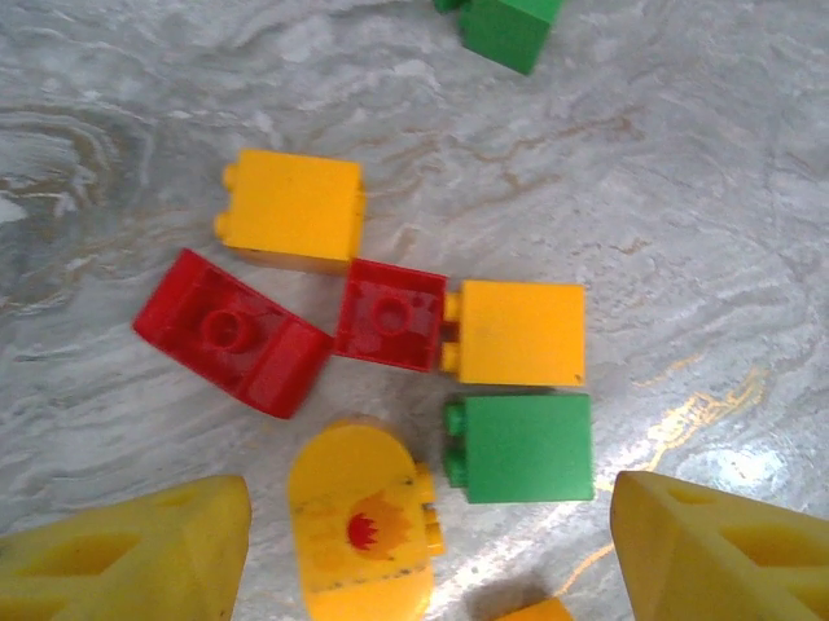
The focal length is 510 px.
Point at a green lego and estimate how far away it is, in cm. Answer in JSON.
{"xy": [522, 449], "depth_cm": 15.2}
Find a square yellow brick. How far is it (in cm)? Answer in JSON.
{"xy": [520, 329], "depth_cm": 15.6}
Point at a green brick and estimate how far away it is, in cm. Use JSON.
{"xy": [505, 31], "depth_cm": 18.1}
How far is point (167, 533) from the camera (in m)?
0.07
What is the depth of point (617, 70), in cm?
20.1
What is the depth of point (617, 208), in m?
0.19
